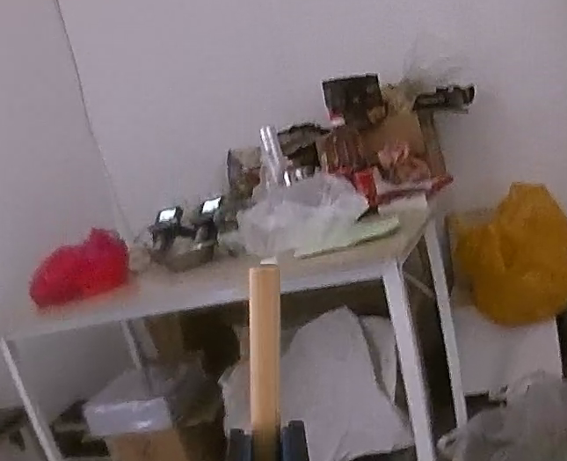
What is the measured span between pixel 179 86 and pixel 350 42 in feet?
2.671

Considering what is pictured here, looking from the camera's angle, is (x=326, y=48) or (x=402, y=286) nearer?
(x=402, y=286)

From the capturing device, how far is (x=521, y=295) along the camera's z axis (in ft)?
4.993

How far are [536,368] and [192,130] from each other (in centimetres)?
174.0

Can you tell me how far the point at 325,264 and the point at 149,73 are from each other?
6.132 feet

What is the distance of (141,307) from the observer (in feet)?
3.674

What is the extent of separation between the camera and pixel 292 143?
2104 millimetres

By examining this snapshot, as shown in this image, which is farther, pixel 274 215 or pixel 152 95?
pixel 152 95

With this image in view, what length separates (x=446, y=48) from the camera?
5.794 ft

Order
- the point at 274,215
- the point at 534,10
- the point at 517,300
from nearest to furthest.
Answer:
the point at 274,215, the point at 517,300, the point at 534,10

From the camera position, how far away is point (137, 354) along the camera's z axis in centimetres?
184.9

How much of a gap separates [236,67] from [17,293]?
4.385 feet

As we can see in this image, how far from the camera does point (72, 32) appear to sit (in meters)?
2.616

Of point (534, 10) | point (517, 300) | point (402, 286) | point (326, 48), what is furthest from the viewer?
point (326, 48)

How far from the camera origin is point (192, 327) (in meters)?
2.005

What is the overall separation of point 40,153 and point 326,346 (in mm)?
1633

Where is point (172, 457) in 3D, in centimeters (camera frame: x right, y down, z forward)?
(-30.7, 62.1, 138.0)

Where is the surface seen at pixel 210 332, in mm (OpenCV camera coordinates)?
(-287, 399, 2083)

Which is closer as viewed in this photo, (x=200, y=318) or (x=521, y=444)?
(x=521, y=444)

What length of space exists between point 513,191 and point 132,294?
1.313m

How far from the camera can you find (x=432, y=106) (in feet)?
5.983

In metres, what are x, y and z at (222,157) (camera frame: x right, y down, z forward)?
(-0.266, -0.325, 2.385)

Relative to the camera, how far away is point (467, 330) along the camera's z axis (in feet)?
5.428
